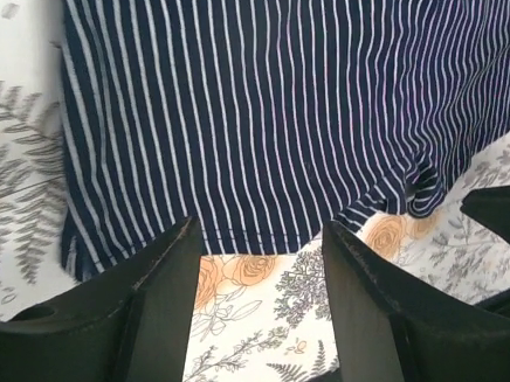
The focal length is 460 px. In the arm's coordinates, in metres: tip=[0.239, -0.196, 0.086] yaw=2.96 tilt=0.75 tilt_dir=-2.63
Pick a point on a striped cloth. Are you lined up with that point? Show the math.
Striped cloth: at (293, 58)
Where the gripper would land, going straight down: (177, 166)
Error right in the image ≈ 0.059 m
Error up in the image ≈ 0.039 m
Image right, in the arm's axes = (cos(yaw), sin(yaw)) = (cos(2.96), sin(2.96)) = (-0.984, 0.181)
Image up, in the arm's axes = (-sin(yaw), cos(yaw)) = (-0.181, -0.984)
Move = error right × image right + error up × image up = 0.059 × (-0.984, 0.181) + 0.039 × (-0.181, -0.984) = (-0.065, -0.028) m
New position = tip + move = (0.239, -0.196) + (-0.065, -0.028) = (0.174, -0.224) m
Length of the move = √((-0.065)² + (-0.028)²) = 0.071 m
Lined up (within 0.02 m)? 0.071 ≥ 0.02, so no
